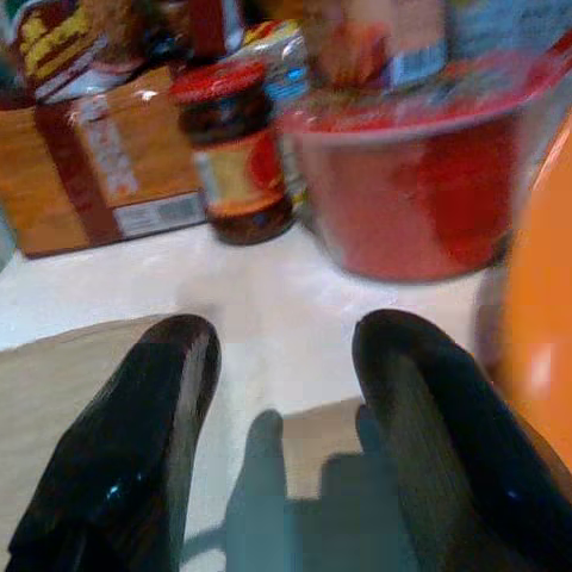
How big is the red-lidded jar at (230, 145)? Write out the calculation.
Physical span ≈ 12.1 cm
Endpoints: (214, 64), (250, 243)
Span in pixels = √((250 - 214)² + (243 - 64)²) = 183 px
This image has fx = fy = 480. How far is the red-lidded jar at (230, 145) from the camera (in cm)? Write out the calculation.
Distance = focal length × physical span / span in pixels = 480 × 12.1 / 183 = 31.7 cm
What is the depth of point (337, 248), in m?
0.286
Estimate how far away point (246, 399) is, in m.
0.214
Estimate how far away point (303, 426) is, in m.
0.193
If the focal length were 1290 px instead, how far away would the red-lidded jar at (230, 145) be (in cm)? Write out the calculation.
Distance = focal length × physical span / span in pixels = 1290 × 12.1 / 183 = 85.3 cm
